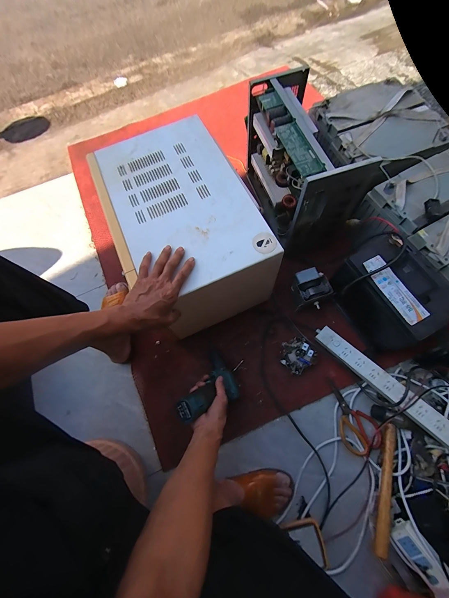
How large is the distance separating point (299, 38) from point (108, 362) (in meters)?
1.92

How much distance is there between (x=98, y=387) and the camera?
757 mm

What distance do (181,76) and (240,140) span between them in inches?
25.26

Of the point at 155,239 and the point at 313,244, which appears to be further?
the point at 313,244

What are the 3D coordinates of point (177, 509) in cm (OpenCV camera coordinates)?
(-6.7, 30.1, 35.6)

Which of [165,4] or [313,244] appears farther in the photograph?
[165,4]

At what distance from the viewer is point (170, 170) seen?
63.9 centimetres

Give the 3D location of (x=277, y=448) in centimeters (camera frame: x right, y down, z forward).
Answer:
(14.3, 40.6, 67.5)

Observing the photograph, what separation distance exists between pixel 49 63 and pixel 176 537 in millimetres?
2208

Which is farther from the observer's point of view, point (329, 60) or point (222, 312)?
point (329, 60)

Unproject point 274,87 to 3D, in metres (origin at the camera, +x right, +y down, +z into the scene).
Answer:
(0.142, -0.596, 0.702)

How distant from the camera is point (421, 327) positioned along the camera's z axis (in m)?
0.56

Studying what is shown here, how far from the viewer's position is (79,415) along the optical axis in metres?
0.73

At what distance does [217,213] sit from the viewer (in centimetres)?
58.2

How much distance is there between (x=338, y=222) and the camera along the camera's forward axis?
761mm

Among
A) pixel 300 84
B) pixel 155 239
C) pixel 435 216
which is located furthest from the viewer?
pixel 300 84

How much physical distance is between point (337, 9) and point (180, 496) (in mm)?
2411

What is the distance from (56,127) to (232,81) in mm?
934

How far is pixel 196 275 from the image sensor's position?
0.53 meters

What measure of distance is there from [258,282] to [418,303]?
0.37 m

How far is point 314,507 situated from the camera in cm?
62.0

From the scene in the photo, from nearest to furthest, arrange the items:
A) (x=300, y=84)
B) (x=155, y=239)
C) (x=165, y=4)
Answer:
1. (x=155, y=239)
2. (x=300, y=84)
3. (x=165, y=4)

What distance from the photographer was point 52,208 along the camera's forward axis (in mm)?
1016
